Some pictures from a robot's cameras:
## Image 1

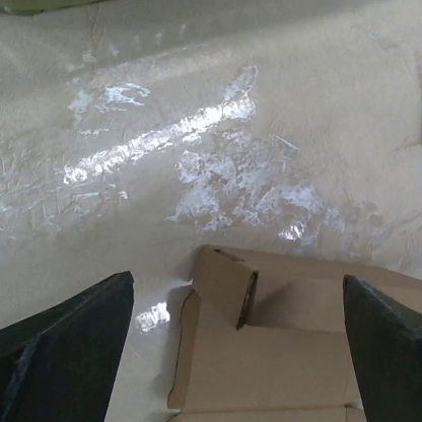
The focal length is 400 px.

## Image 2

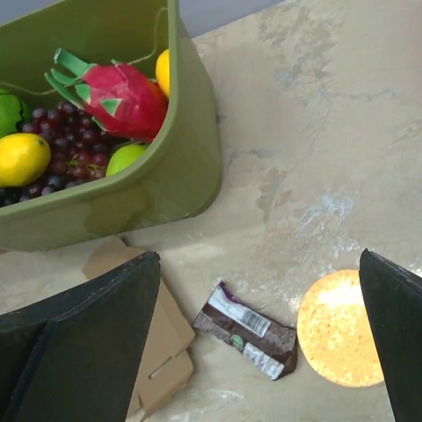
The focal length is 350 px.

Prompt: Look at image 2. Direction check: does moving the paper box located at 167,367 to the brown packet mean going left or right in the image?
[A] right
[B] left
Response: A

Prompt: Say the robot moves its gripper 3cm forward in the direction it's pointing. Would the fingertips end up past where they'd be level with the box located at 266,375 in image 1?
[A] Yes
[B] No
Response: A

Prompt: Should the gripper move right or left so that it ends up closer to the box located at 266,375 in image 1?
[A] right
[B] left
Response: A

